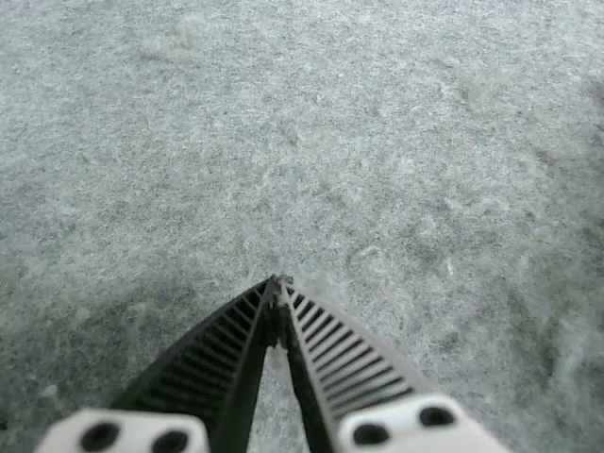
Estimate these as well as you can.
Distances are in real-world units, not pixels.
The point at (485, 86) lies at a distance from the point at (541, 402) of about 7.8 inches.
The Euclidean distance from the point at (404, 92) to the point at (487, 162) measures 2.8 inches.
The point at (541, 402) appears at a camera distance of 6.9 inches.
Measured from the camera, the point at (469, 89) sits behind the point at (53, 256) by 3.4 inches.
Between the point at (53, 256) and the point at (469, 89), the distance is 10.3 inches.
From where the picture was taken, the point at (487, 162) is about 9.6 inches away.
